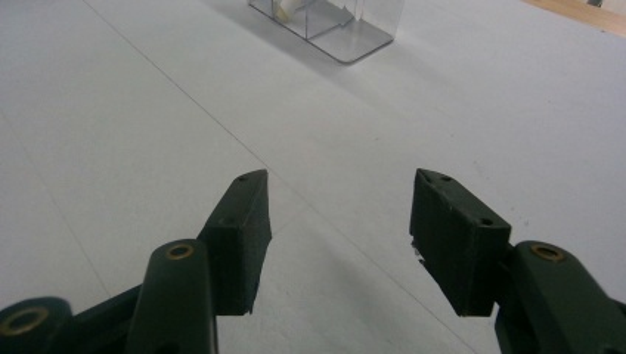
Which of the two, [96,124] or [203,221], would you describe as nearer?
[203,221]

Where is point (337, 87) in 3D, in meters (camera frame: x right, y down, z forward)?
(0.017, -0.060, 0.216)

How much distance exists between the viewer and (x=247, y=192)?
0.285 feet

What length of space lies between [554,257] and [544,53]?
251mm

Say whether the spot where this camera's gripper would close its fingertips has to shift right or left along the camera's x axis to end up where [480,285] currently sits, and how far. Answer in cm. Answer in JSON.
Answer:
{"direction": "right", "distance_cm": 3.0}

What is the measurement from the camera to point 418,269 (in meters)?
0.14

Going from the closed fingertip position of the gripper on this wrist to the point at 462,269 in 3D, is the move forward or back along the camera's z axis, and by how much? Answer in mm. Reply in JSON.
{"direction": "back", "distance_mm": 36}

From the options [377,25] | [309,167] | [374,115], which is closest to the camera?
[309,167]

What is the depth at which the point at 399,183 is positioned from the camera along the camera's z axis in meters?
0.17

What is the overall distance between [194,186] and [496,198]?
6.24 inches

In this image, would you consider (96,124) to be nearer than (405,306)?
No

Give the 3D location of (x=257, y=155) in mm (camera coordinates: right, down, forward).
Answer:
(-30, -12, 180)

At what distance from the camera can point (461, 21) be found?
272 millimetres

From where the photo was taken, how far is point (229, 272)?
0.238 feet

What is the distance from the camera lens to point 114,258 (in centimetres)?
14.3

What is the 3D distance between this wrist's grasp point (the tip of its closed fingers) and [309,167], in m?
0.07

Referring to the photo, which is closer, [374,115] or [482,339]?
[482,339]

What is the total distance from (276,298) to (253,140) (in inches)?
3.58

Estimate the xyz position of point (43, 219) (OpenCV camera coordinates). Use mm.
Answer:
(-130, 20, 154)

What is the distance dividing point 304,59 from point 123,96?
12.5 centimetres

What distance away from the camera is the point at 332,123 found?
197 mm

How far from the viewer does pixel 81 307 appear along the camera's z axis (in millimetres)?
129

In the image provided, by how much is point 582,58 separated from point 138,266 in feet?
1.08

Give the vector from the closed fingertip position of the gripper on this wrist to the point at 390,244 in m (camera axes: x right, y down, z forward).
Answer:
(0.028, 0.023, 0.038)

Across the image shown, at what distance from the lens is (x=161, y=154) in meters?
0.18

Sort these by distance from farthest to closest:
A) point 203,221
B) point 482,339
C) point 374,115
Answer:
1. point 374,115
2. point 203,221
3. point 482,339

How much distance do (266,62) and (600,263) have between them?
0.22 metres
